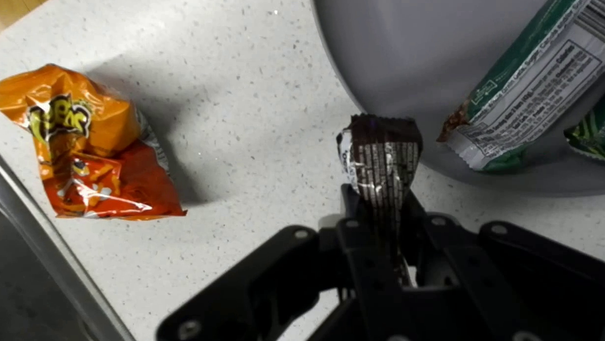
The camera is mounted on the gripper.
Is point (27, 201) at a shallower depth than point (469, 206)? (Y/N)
N

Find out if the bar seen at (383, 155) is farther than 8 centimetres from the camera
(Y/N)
Y

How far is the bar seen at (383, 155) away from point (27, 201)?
32.9 centimetres

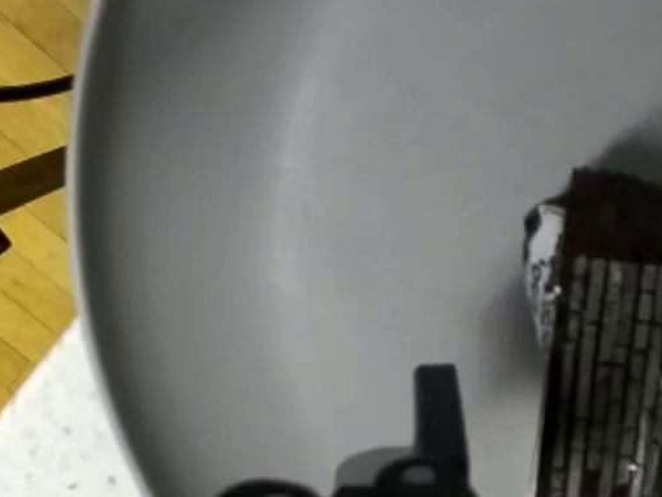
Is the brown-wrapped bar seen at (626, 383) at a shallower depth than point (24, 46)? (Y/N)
Y

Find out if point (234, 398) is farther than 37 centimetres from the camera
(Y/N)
N

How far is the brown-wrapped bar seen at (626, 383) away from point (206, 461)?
9.3 centimetres

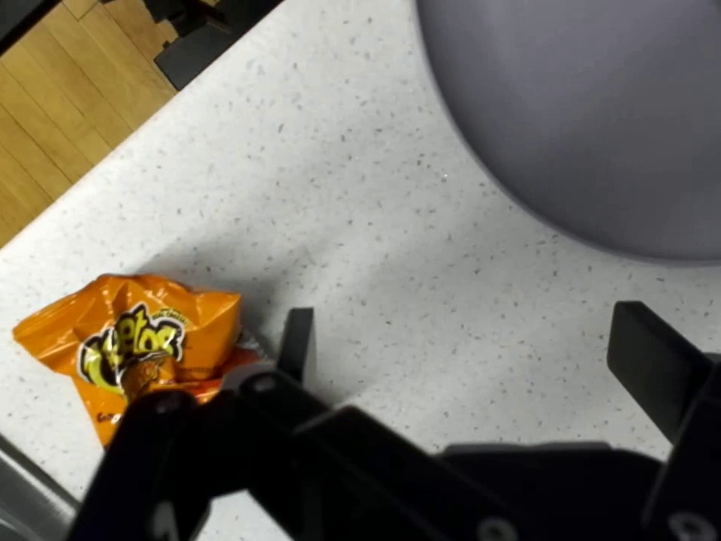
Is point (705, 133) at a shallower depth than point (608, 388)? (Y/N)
Y

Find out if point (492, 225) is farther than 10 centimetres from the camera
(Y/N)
Y

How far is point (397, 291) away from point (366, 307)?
1.8 centimetres

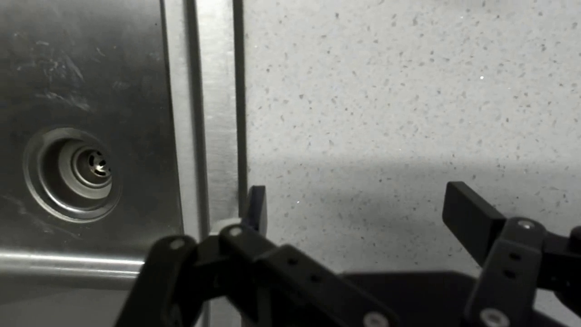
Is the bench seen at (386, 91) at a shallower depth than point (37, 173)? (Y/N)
Y

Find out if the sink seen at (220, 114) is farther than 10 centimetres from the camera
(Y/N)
Y

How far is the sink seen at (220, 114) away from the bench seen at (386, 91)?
11.1 centimetres

